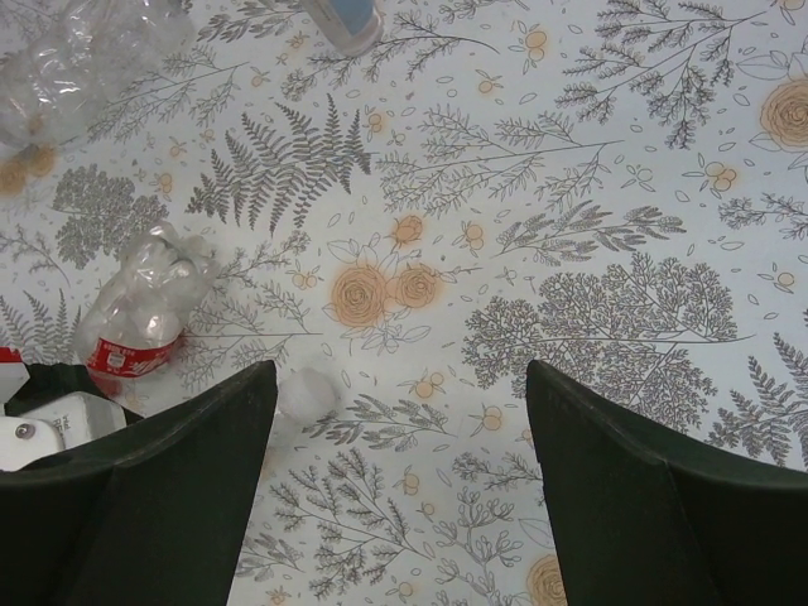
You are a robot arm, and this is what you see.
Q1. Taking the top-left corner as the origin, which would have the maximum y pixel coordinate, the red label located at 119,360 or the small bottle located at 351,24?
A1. the red label

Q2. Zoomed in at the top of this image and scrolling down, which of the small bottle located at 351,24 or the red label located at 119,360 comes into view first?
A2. the small bottle

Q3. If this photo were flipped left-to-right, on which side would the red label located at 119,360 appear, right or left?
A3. right

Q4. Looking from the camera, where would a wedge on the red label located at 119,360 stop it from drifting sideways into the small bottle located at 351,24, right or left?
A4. right

